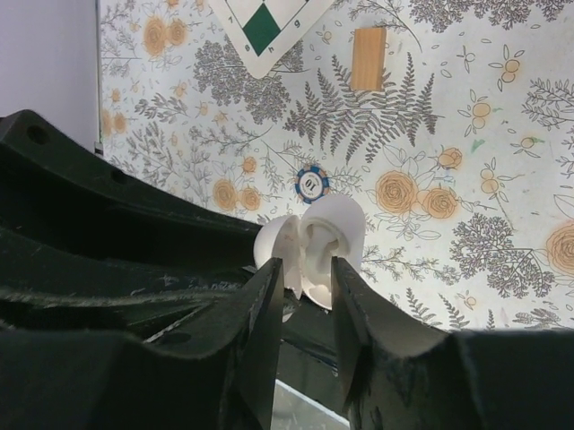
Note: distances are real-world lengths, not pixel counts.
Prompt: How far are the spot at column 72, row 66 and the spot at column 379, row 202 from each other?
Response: about 55.1 cm

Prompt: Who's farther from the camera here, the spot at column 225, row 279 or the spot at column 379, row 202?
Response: the spot at column 379, row 202

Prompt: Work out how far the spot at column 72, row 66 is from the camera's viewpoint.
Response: about 63.0 cm

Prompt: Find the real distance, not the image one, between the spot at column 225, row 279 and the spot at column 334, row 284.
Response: about 4.4 cm

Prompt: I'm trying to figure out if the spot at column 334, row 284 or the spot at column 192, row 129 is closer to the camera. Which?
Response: the spot at column 334, row 284

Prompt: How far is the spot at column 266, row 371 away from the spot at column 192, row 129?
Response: about 42.6 cm

